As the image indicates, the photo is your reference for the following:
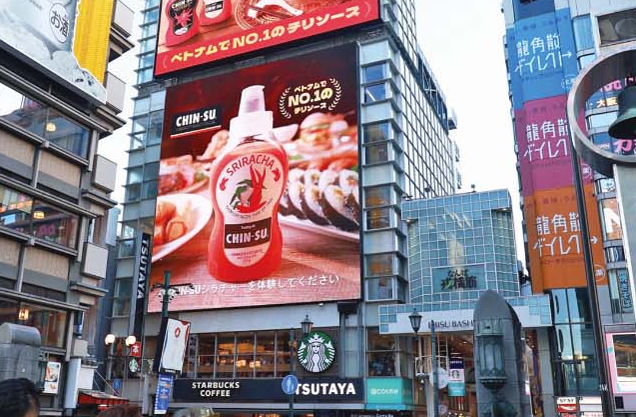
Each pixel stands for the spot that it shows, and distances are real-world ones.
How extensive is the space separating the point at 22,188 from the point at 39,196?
1138 millimetres

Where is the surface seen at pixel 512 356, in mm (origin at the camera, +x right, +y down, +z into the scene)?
(4442, 3417, 15295)

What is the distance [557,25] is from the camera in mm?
46348

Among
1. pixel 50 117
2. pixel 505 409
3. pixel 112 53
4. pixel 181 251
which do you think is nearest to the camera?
pixel 505 409

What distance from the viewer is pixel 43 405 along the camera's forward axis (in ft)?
98.6

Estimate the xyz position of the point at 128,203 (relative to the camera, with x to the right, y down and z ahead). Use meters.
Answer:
(-16.18, -0.41, 53.60)

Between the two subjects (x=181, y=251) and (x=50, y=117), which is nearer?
(x=50, y=117)

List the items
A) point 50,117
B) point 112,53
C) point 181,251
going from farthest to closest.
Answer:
1. point 181,251
2. point 112,53
3. point 50,117

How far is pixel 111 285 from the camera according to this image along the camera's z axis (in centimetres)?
5400

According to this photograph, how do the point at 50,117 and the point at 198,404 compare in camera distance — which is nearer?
the point at 50,117

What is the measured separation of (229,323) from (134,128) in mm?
21941

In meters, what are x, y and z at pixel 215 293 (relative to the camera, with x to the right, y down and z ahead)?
(-7.33, 5.97, 44.91)

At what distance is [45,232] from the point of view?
3239 cm

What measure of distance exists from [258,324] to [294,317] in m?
2.62

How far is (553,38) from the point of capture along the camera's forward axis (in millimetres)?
46013

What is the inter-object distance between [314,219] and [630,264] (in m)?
39.5

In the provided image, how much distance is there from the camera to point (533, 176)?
41.5 meters

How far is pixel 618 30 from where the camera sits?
4498cm

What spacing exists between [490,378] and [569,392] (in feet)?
94.4

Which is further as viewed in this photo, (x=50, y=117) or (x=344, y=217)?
(x=344, y=217)

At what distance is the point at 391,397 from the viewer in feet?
130

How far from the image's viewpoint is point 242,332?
45.5m

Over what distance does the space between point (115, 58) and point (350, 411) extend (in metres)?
27.5
